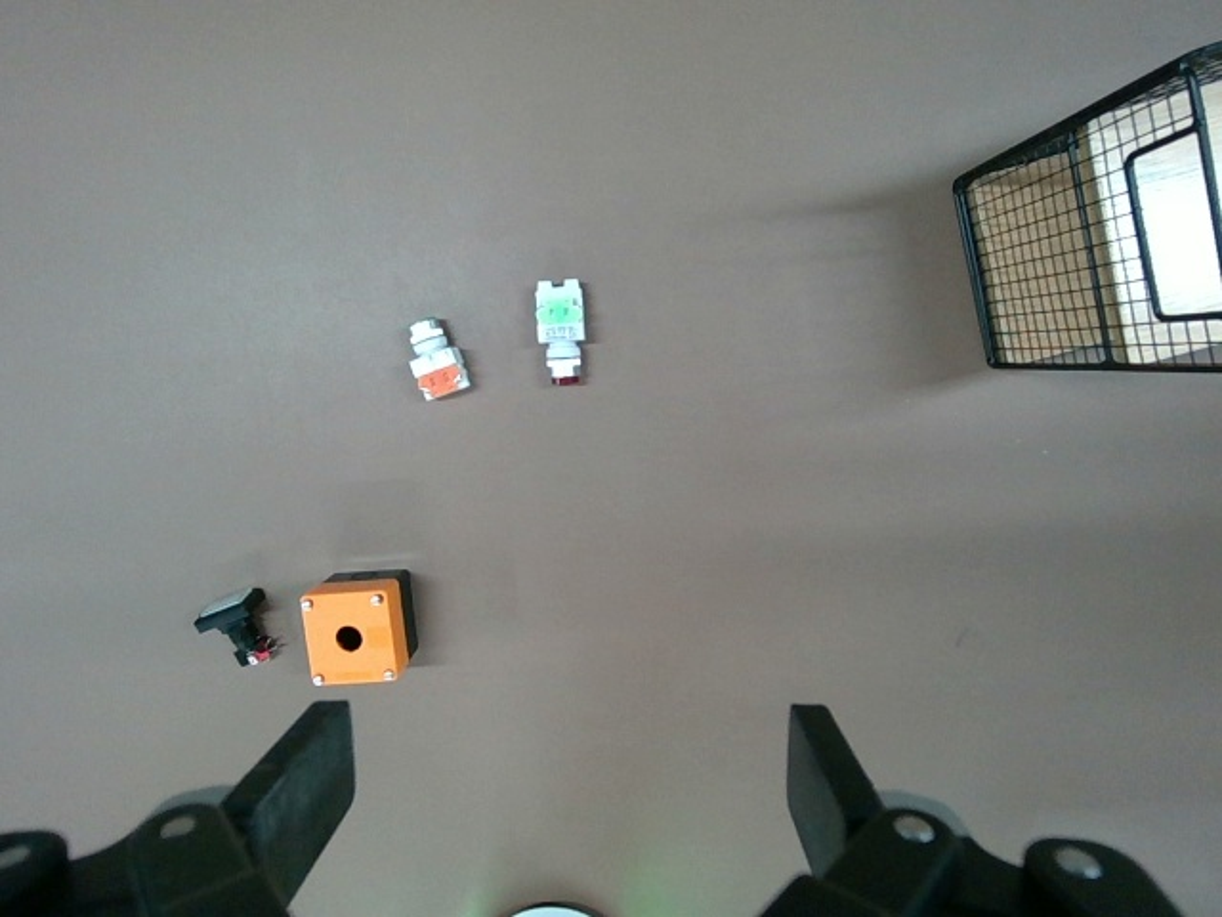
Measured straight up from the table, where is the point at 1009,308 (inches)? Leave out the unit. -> 1.3
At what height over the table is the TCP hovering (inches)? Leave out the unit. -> 18.7
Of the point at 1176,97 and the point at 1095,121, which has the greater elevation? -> point at 1176,97
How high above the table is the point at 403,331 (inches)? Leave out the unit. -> 0.0
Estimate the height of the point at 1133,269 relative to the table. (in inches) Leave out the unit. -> 7.3
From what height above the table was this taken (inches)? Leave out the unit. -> 24.8
